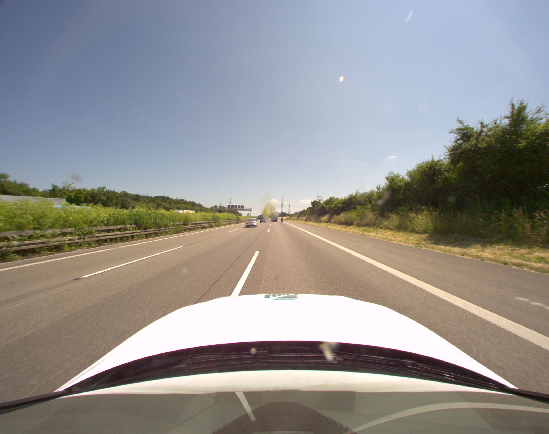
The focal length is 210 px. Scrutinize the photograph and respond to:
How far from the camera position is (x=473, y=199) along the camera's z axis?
42.4 ft

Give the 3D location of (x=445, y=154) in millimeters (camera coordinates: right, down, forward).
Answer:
(9898, -3556, 12134)

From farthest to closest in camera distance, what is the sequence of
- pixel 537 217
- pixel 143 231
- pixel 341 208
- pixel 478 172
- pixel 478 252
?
pixel 341 208
pixel 143 231
pixel 478 172
pixel 537 217
pixel 478 252

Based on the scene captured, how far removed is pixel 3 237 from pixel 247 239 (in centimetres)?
1068

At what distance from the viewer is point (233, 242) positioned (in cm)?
1328

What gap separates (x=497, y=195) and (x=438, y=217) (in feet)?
10.5

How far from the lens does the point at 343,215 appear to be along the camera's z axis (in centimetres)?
3393

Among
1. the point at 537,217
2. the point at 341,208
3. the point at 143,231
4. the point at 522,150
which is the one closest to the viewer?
the point at 537,217

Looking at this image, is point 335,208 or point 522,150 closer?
point 522,150

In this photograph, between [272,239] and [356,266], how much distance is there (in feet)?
27.2

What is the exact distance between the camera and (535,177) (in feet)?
33.8

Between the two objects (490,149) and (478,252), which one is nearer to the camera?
(478,252)

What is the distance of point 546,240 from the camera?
7.83m

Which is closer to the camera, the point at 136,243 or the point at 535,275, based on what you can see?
the point at 535,275

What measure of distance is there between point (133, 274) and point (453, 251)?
37.4ft

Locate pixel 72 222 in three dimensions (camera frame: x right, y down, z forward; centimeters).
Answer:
(-1040, 32, 1038)

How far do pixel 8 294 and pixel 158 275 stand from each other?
2.82 meters

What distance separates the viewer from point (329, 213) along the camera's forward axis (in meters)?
46.0

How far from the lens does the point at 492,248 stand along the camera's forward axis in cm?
884

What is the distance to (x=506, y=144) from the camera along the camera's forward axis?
1083 cm

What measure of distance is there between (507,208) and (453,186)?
395cm

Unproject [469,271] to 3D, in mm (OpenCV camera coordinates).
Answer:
(5022, 1445, 5387)

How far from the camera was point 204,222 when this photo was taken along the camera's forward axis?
30.1 m
